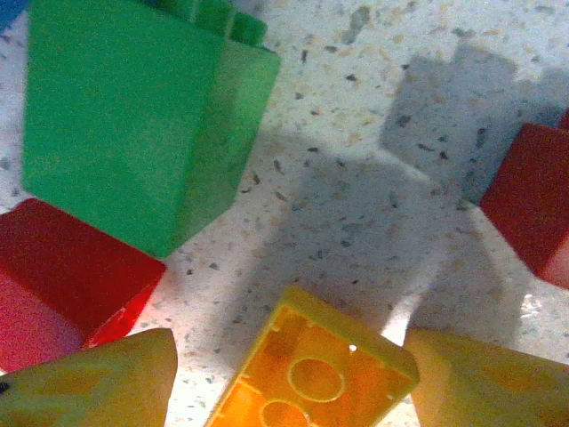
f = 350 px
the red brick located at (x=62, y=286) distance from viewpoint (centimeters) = 8.0
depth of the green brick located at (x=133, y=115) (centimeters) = 5.3
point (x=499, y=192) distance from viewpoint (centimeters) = 6.7
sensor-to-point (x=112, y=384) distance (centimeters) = 6.3
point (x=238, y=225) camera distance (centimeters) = 9.2
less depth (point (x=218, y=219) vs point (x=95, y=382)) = point (x=95, y=382)
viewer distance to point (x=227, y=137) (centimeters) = 6.4
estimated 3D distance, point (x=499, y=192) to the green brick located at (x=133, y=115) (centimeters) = 6.7
